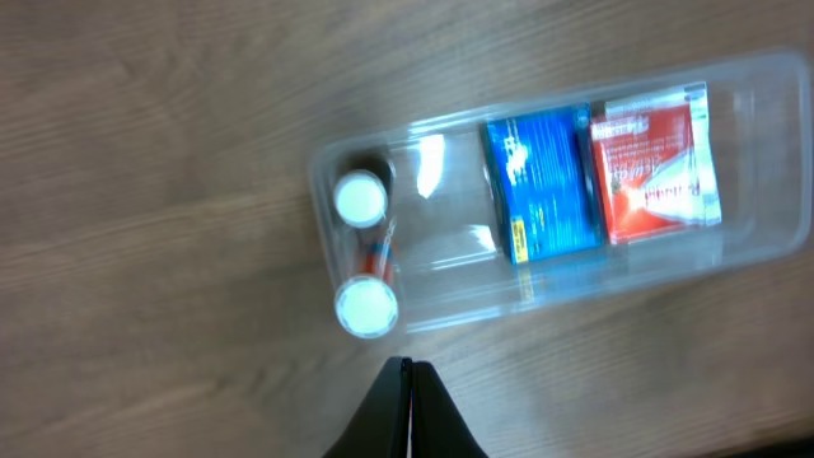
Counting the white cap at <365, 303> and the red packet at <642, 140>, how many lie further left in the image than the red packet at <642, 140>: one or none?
One
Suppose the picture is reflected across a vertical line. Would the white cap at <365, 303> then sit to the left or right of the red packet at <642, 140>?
Right
